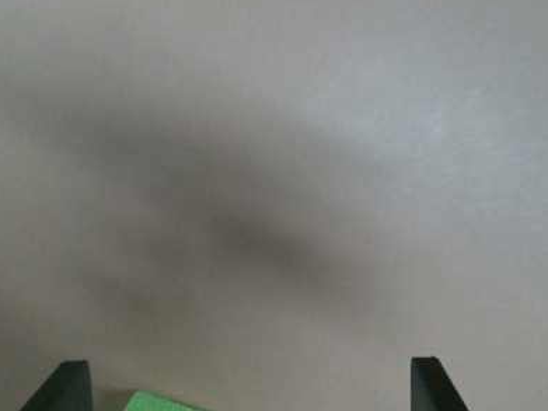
Give the depth of the point at column 220, row 366 relative to the camera.
(A) 30 centimeters
(B) 124 centimeters
(C) 61 centimeters
A

Where along the depth axis is the point at column 243, row 288, counting from the camera?
(A) 29 centimeters
(B) 16 centimeters
A

What's the camera depth reading for the point at column 173, row 369?
(A) 30 centimeters
(B) 98 centimeters
(C) 55 centimeters
A

